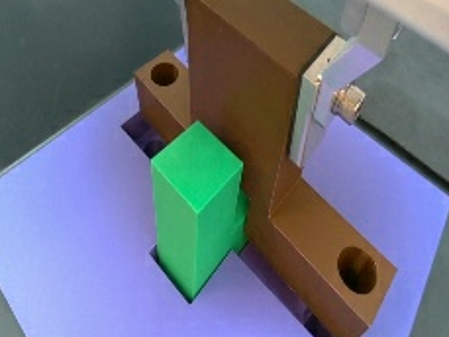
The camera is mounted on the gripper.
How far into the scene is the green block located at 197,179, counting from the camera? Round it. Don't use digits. Five inches.
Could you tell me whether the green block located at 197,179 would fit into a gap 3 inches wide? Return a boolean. True
